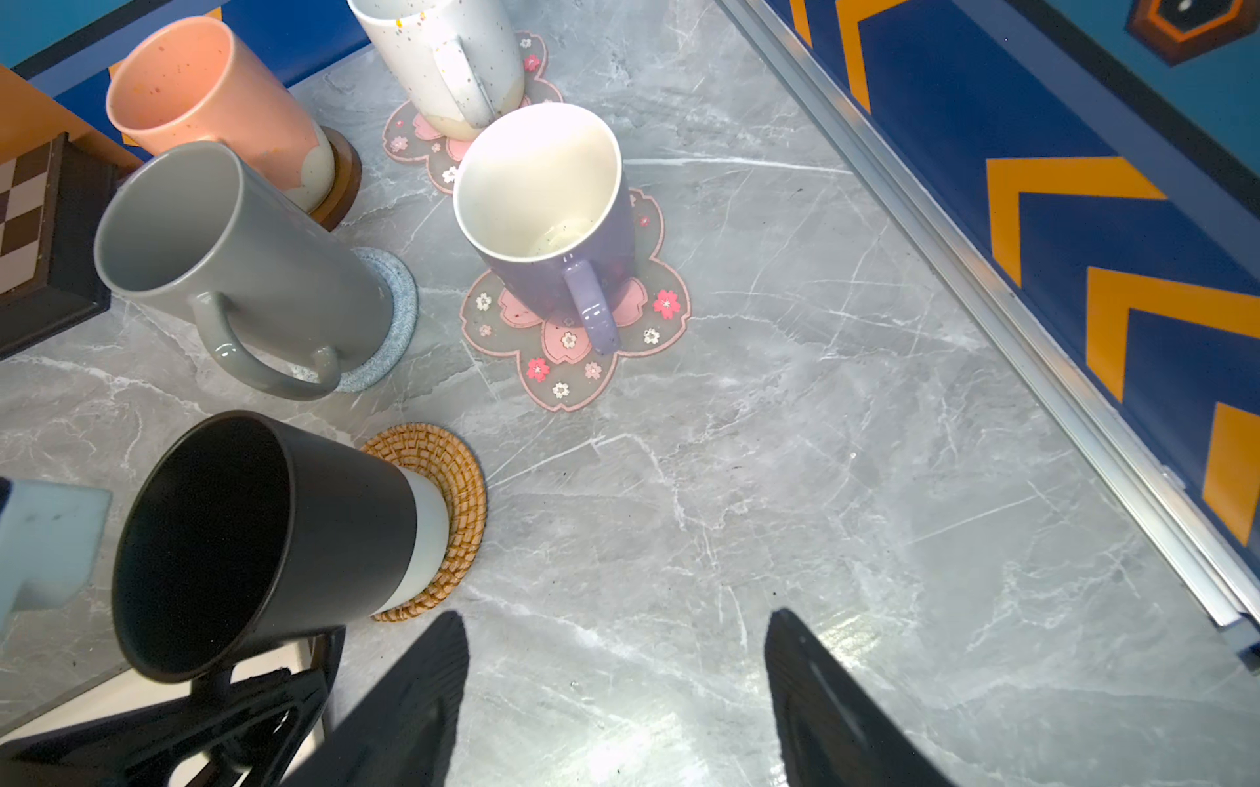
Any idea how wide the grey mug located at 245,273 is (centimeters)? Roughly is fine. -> 8 cm
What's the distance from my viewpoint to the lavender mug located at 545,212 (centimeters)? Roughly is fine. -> 29 cm
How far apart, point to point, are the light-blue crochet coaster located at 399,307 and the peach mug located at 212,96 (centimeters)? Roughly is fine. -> 15 cm
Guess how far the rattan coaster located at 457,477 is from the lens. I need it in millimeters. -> 270 mm
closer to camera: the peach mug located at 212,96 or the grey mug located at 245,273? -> The grey mug
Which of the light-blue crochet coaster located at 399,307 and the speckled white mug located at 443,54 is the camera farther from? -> The light-blue crochet coaster
